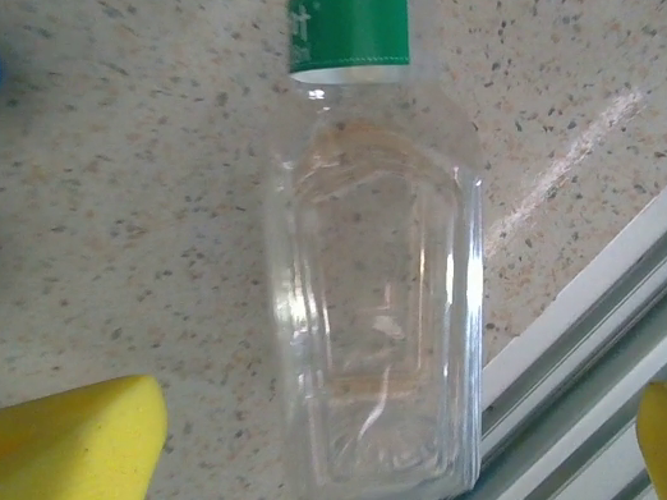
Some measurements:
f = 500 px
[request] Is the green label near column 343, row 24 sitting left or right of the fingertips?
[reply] left
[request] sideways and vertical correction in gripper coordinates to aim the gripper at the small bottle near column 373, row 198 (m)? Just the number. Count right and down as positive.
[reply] (-0.006, -0.024)
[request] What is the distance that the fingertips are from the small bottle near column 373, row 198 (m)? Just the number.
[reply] 0.048
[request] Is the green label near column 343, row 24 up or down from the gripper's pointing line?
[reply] up
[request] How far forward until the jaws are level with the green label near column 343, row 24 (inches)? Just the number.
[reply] 2.2
